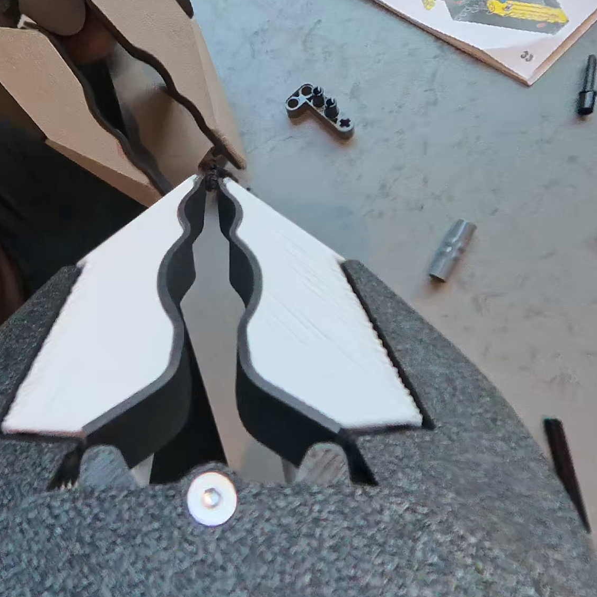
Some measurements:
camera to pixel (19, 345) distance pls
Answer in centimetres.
7.1

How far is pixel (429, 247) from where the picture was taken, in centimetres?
17.6

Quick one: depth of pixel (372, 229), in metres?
0.180

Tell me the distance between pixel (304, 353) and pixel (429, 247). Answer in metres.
0.112

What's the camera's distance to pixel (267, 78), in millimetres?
192

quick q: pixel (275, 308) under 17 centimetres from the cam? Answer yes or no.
yes

